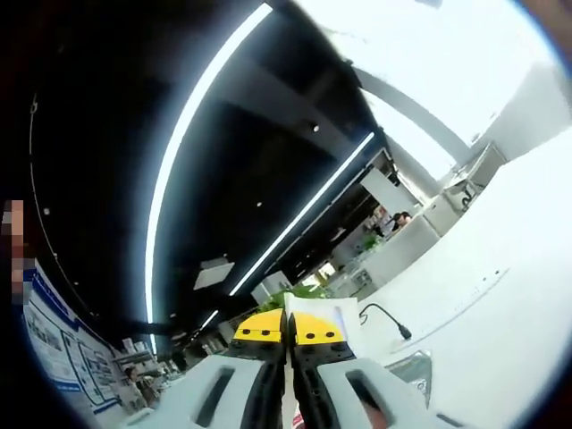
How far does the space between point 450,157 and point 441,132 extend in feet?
1.469

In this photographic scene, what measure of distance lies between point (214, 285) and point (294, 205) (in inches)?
117.30

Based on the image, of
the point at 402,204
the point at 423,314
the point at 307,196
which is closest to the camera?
the point at 423,314

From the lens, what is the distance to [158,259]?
8.675 feet

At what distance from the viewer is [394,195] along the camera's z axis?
15.408 ft

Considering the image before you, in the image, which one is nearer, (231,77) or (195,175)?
(231,77)

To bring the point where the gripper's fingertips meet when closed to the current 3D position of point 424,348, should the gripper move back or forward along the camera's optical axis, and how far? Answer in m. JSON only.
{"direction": "forward", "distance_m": 0.095}

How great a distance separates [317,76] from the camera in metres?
1.978

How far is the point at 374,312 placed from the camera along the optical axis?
2.067ft

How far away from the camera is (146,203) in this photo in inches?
73.32

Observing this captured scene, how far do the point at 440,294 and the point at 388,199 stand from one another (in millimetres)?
4966

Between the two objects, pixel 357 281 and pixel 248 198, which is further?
pixel 357 281

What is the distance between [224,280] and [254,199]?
8.717 ft

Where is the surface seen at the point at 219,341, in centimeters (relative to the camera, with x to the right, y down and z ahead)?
(-241.7, 376.5, 462.6)

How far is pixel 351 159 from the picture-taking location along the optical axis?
3.827 meters

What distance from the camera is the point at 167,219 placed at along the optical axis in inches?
90.25

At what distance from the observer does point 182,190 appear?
2.161 metres

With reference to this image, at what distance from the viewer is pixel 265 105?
1.978m

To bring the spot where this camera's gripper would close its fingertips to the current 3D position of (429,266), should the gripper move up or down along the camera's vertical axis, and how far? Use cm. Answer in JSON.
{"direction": "down", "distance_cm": 11.7}

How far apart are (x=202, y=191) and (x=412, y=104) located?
2959 millimetres

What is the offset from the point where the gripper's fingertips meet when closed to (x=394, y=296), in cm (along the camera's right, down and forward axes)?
(36.1, 23.5, 48.9)

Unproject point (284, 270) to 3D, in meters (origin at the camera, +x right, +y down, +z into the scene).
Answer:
(-0.383, 1.505, 5.570)

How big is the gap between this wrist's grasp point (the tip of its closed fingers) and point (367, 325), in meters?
0.571

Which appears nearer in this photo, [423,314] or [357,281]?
[423,314]

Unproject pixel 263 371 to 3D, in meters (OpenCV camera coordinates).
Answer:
(-0.012, 0.054, 0.051)

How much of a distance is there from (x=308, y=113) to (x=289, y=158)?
2.644 ft

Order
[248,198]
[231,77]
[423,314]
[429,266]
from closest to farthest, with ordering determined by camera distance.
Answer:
[423,314] → [429,266] → [231,77] → [248,198]
